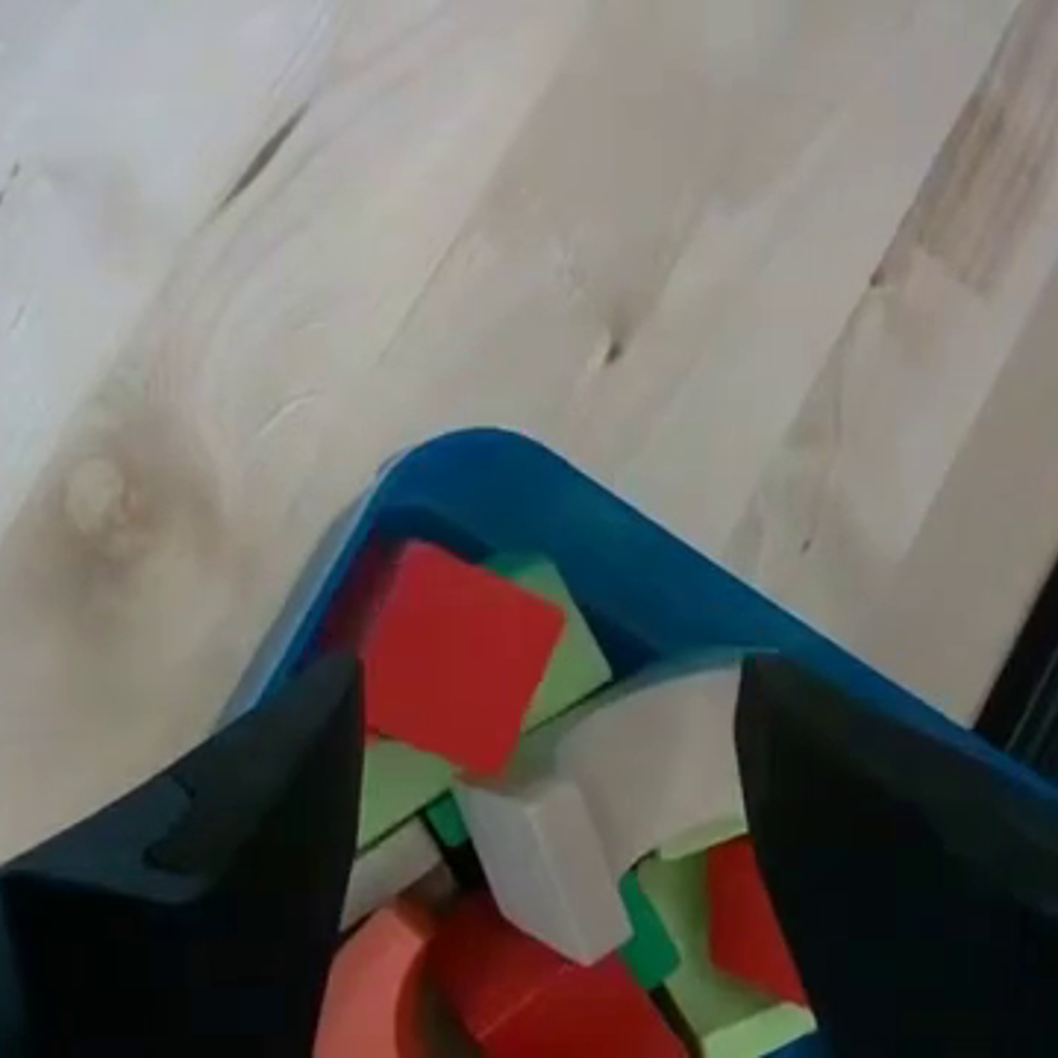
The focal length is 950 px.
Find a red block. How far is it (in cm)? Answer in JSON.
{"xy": [750, 953], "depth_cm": 19.8}
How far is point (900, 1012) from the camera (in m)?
0.07
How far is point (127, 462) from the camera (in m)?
0.19
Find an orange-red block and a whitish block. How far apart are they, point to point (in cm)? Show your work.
Orange-red block: pixel (456, 633), depth ≈ 14.8 cm
Whitish block: pixel (527, 818), depth ≈ 16.2 cm
Offset across the image ≈ 3.5 cm
Depth offset = 16.2 - 14.8 = 1.4 cm
Straight-line distance = √(offset across the image² + depth offset²) = √(3.5² + 1.4²) = 3.8 cm
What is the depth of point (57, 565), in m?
0.19
